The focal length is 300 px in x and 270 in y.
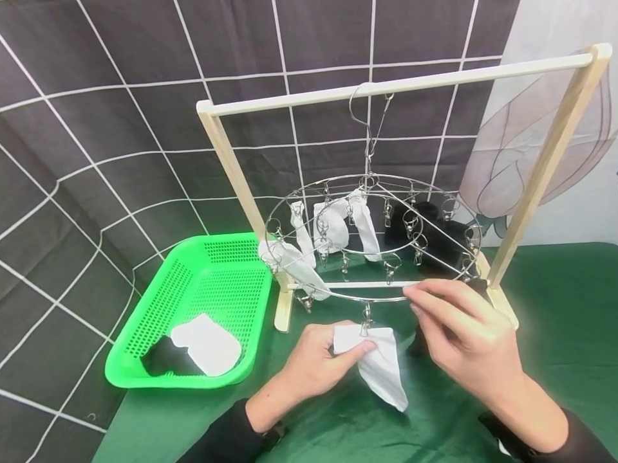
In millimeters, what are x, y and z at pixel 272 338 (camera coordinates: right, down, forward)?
(-71, 230, 582)

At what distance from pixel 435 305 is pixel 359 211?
0.327 m

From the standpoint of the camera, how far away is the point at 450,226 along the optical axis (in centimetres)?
53.3

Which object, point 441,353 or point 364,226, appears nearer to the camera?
point 441,353

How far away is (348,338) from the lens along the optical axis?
14.87 inches

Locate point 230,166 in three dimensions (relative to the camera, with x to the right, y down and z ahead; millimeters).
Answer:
(-110, -102, 424)

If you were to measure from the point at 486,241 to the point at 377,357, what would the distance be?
42.9 centimetres

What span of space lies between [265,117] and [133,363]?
523 mm

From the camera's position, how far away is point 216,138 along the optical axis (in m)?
0.387

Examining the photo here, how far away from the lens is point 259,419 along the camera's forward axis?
1.188 feet

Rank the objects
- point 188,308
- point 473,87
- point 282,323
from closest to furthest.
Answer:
1. point 473,87
2. point 282,323
3. point 188,308

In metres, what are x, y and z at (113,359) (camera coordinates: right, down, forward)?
(-0.326, 0.237, 0.505)

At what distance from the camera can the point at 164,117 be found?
0.510 metres

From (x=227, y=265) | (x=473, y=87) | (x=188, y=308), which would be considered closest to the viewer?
(x=473, y=87)

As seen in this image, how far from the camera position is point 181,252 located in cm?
70.1

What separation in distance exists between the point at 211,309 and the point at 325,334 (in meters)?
0.407

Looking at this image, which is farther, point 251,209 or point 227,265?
point 227,265

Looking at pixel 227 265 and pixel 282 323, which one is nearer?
pixel 282 323

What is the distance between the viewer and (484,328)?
278 millimetres

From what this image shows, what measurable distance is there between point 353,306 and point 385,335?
274 mm

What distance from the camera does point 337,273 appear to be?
706 millimetres

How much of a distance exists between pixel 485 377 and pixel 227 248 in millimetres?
621

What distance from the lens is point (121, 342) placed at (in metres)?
0.533
